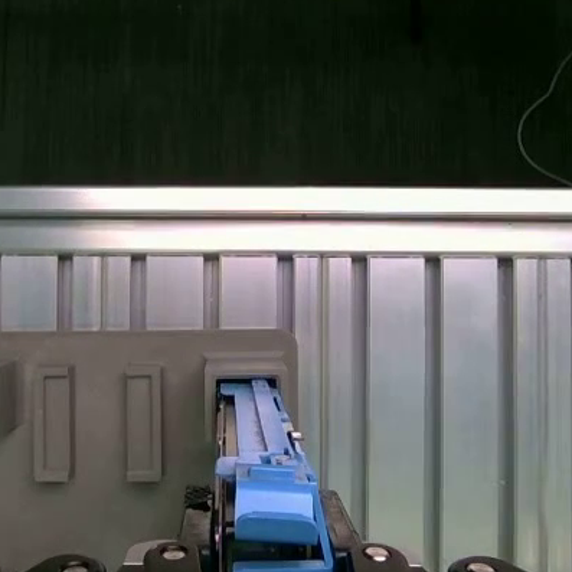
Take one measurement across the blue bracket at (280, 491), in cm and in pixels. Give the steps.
Physical size ~ 1.9 cm
Endpoints: (236, 498), (317, 487)
Apparent size = sqrt((317 - 236)**2 + (498 - 487)**2) = 82 px
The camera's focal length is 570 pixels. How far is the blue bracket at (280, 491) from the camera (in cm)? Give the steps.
Depth = focal length * physical size / apparent size = 570 * 1.9 / 82 = 13.2 cm
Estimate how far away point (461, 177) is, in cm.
113.0
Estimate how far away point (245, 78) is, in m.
1.133
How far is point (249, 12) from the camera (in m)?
1.134
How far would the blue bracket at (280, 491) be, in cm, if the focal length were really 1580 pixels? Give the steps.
Depth = focal length * physical size / apparent size = 1580 * 1.9 / 82 = 36.6 cm
